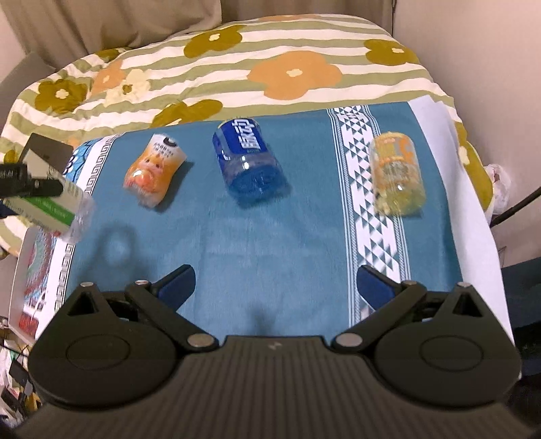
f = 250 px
Input: closer to camera: the blue cloth seen at (271, 243) or the yellow cup seen at (396, 174)?
Output: yellow cup
Input: For this image, determine the depth of the blue cup seen at (250, 159). Give it in cm. Round it. Leave out the unit.
Output: 26
Input: How far are the orange cup seen at (154, 172) and the yellow cup seen at (396, 174) from each other, in cm? Round it. Leave out the unit.
Output: 27
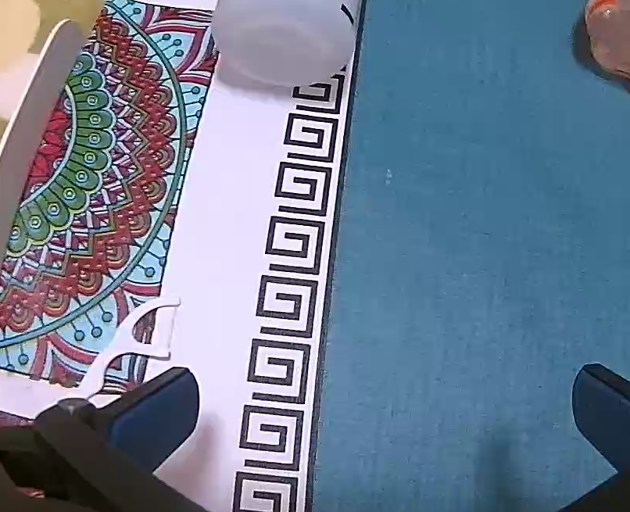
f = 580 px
Input: For this image, determine the depth of the blue cloth seen at (475, 206). Give it in cm. Round it. Leave out the unit.
Output: 24
Input: How far are pixel (612, 91) and the blue cloth seen at (475, 206) from each other, in cm? Round it. Leave out the unit.
Output: 12
